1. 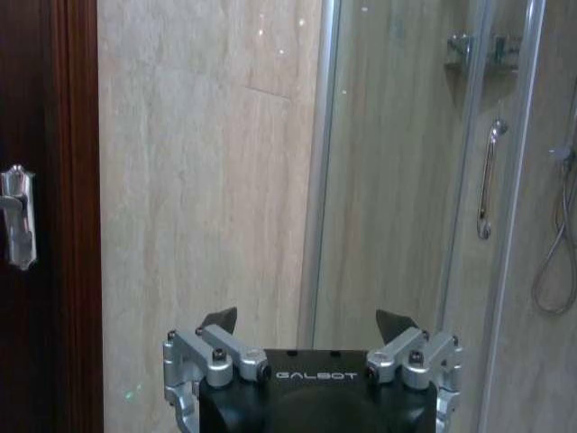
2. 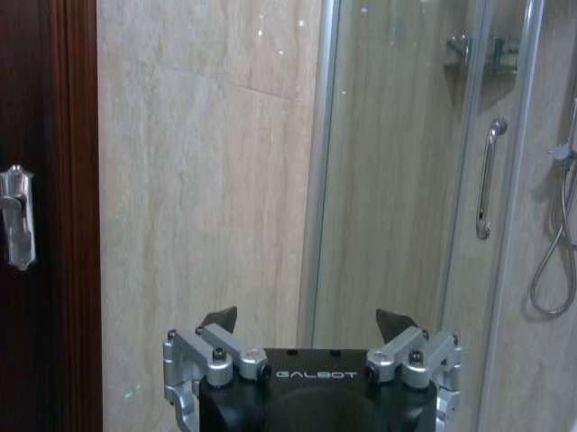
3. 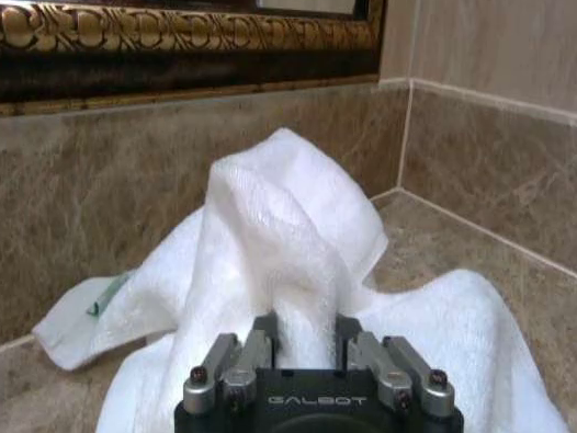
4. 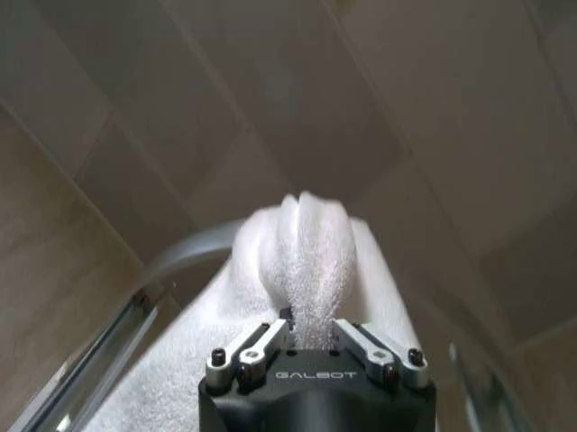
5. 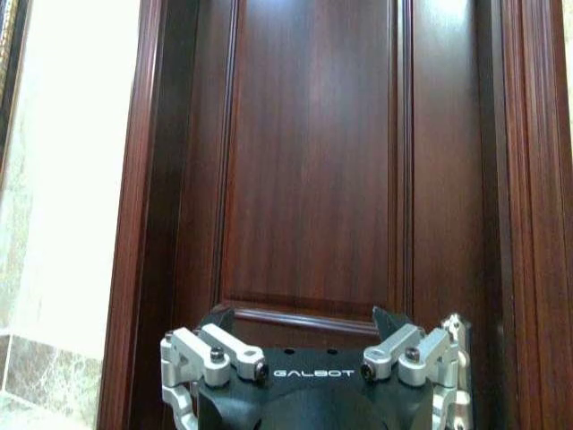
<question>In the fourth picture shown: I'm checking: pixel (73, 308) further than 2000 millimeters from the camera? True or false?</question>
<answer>False</answer>
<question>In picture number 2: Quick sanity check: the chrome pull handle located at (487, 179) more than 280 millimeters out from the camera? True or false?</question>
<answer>True</answer>
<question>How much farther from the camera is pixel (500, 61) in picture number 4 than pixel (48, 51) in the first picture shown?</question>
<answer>167 millimeters</answer>
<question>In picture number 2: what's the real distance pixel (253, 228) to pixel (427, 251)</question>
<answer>406 millimeters</answer>
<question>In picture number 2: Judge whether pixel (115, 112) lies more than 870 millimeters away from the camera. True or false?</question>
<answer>False</answer>
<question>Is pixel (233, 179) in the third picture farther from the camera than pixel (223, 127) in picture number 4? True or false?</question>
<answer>False</answer>
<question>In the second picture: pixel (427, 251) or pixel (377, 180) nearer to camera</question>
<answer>Pixel (427, 251)</answer>
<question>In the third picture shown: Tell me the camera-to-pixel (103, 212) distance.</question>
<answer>269 millimeters</answer>
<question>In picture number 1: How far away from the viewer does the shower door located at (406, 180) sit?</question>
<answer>625 millimeters</answer>
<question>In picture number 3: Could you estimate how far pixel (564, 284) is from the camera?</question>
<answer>364 millimeters</answer>
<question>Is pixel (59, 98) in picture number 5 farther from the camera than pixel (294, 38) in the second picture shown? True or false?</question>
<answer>True</answer>
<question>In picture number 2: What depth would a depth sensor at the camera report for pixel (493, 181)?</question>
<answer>511 millimeters</answer>
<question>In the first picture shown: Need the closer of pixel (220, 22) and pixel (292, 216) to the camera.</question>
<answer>Pixel (220, 22)</answer>
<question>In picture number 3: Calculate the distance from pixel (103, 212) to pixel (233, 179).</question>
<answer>125 millimeters</answer>
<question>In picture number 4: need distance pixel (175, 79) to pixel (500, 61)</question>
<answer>799 millimeters</answer>
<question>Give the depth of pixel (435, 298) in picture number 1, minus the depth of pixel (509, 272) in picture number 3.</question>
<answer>203 millimeters</answer>
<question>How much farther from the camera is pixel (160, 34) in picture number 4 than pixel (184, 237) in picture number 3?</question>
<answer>506 millimeters</answer>
